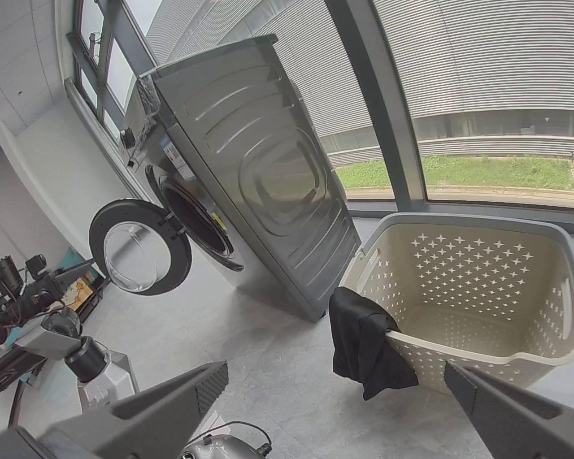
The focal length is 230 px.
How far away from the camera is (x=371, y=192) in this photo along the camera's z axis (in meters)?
1.07

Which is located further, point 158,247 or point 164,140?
point 158,247

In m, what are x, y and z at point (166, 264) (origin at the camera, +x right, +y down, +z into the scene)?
(-0.520, 0.140, 0.957)

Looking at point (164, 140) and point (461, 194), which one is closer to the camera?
point (164, 140)

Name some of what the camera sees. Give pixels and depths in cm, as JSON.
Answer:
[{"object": "black garment", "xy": [362, 343], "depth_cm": 32.8}, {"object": "cream laundry basket", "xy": [491, 279], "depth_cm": 37.9}]

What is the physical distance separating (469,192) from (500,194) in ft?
0.39

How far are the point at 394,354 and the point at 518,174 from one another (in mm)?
757

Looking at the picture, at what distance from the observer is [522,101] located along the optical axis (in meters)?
0.40

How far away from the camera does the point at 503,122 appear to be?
0.49m

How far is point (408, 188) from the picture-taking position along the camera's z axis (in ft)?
2.48

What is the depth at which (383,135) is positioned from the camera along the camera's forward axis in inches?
27.05

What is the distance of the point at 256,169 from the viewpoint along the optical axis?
0.57 m

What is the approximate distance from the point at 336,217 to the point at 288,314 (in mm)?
422

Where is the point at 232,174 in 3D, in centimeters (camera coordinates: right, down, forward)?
(-12.6, -12.6, 53.1)

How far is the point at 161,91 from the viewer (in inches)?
16.13

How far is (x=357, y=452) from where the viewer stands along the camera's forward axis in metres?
0.40

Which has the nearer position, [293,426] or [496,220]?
[496,220]

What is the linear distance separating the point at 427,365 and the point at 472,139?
28.43 inches
